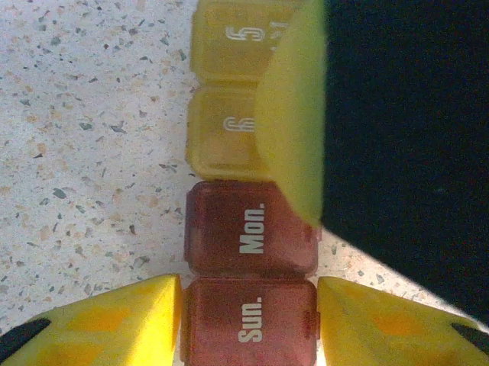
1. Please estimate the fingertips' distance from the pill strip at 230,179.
1.4 in
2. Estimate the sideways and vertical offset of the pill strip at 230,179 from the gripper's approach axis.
0.2 in to the left / 1.3 in up
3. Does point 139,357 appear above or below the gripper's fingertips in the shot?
below
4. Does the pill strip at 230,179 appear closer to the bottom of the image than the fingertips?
no
